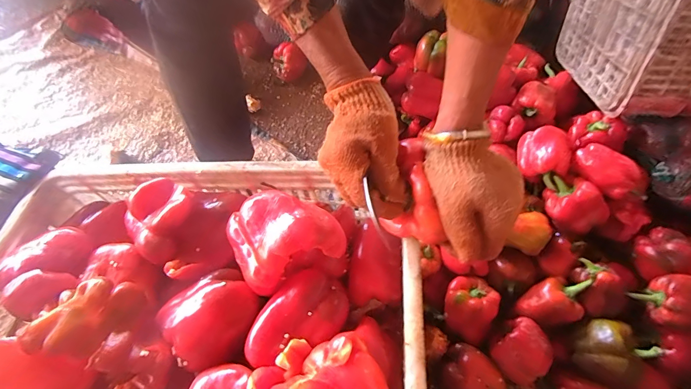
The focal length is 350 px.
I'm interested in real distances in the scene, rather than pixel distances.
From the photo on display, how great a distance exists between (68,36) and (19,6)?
0.839ft

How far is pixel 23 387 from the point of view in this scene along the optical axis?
33.2cm

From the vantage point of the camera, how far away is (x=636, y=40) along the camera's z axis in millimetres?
575

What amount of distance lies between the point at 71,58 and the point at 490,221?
1.180 meters

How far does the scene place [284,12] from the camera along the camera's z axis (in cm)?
32.5

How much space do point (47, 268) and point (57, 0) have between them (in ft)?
3.694

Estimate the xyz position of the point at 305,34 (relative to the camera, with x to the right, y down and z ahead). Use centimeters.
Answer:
(-3.9, -15.3, 33.1)

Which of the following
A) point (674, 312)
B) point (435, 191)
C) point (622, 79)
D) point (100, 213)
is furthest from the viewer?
point (622, 79)

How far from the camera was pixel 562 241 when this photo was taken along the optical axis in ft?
2.108

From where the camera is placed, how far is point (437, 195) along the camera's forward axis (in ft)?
1.024

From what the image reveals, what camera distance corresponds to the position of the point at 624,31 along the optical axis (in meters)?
0.610

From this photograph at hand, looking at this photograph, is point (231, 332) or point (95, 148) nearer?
point (231, 332)

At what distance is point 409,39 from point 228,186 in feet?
2.201

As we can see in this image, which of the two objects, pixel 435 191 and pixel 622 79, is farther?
pixel 622 79

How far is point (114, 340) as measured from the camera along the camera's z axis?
362mm

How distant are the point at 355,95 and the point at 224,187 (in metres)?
0.242

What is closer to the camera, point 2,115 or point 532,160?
point 532,160

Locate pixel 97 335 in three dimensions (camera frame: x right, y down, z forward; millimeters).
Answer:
(-255, 145, 356)

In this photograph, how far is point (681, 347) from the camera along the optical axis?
0.578m

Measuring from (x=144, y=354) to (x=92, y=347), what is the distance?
50 mm

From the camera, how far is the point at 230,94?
0.621 m

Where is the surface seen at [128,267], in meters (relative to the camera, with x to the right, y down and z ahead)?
(-0.267, 0.090, 0.425)

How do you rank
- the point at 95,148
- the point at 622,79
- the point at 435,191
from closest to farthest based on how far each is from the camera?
1. the point at 435,191
2. the point at 622,79
3. the point at 95,148
